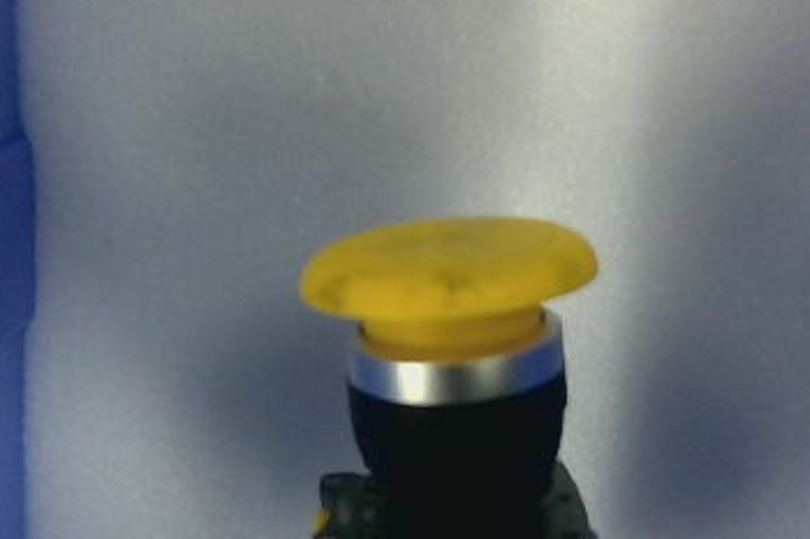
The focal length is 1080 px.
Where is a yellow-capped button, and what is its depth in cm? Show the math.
Location: (450, 290)
Opposite edges: (302, 289), (570, 289)
Span in the image = 570 − 302 = 268 px
Actual span ≈ 3.7 cm
Distance from the camera = focal length × actual span ÷ span in the image = 1080 × 3.7 ÷ 268 = 14.9 cm
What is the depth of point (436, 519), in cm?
14.4
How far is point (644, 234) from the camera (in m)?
0.185
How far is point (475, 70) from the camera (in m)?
0.178
